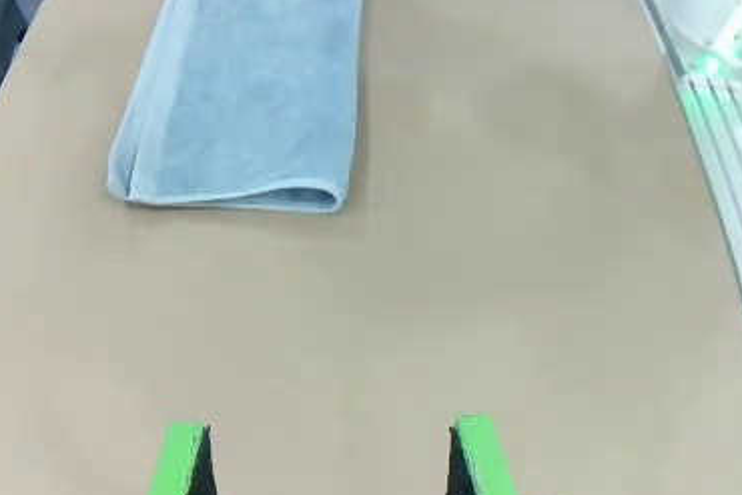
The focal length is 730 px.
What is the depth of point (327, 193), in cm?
50.9
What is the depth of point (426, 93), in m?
0.578
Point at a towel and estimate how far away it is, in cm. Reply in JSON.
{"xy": [241, 105], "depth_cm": 56.3}
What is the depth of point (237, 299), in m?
0.469
